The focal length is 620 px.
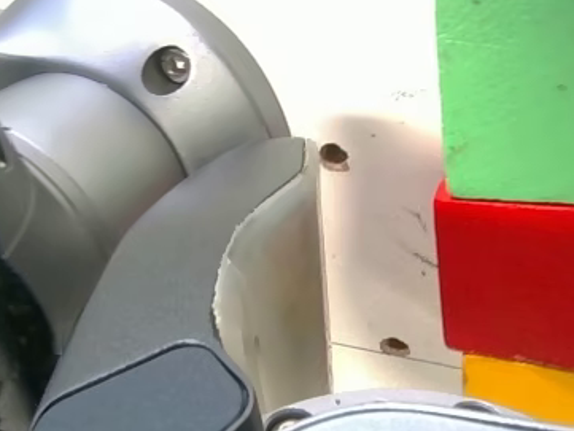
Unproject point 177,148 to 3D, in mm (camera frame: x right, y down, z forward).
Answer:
(-29, -18, 164)

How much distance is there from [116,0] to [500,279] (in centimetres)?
11.7

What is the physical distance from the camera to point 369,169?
0.171m

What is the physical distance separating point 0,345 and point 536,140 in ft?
0.351

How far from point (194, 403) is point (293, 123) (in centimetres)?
11.5

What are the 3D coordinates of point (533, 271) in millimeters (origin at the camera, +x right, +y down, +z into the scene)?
(48, 11, 119)

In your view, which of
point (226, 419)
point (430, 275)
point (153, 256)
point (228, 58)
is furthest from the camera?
point (430, 275)

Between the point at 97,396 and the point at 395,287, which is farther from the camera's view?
the point at 395,287

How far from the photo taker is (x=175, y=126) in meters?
0.163

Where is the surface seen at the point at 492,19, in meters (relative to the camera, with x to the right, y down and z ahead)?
(0.033, -0.032, 0.099)

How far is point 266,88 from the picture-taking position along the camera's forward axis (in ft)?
0.549

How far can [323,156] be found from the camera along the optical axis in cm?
17.5

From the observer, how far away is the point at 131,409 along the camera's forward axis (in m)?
0.069

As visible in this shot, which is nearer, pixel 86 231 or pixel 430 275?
pixel 86 231

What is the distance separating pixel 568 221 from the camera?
0.363ft

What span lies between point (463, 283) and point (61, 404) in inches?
3.28

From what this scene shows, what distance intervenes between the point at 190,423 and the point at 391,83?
4.33 inches

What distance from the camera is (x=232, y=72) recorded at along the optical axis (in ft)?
0.529

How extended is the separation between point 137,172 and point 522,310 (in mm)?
95

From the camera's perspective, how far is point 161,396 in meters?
0.070

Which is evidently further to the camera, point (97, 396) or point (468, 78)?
point (468, 78)

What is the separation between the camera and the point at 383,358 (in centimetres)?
21.0

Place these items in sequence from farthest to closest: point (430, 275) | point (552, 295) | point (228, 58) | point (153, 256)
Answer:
point (430, 275), point (228, 58), point (552, 295), point (153, 256)
